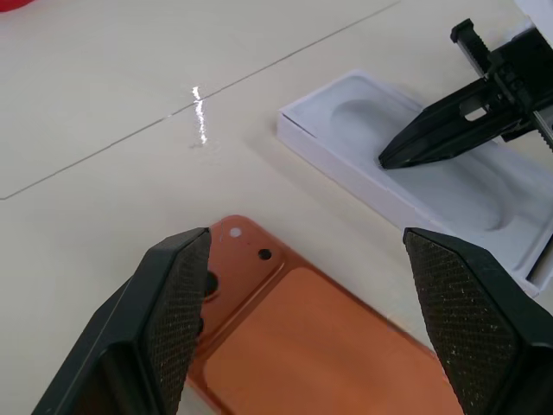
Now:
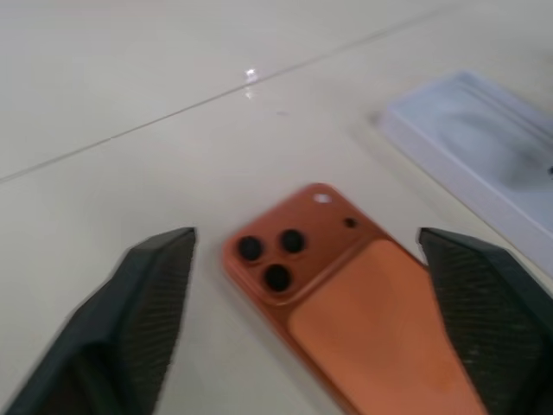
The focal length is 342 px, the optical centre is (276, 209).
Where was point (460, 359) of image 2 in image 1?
on the gripper
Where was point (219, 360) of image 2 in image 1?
out of view
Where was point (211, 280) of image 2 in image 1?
hidden
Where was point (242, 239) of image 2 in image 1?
hidden
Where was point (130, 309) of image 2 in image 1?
on the gripper
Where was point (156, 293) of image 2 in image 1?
on the gripper
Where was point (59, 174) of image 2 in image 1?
out of view
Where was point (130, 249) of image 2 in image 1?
on the gripper
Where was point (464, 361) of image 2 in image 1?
on the gripper
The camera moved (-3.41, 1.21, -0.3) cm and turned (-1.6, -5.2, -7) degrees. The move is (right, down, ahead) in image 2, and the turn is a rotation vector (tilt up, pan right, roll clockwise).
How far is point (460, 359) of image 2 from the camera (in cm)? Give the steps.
Match in image 1: it moves with the camera, so can't triangulate
Depth ≈ 7.8 cm
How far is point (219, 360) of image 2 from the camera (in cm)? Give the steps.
Match in image 1: out of view, so can't triangulate
Depth ≈ 11.0 cm
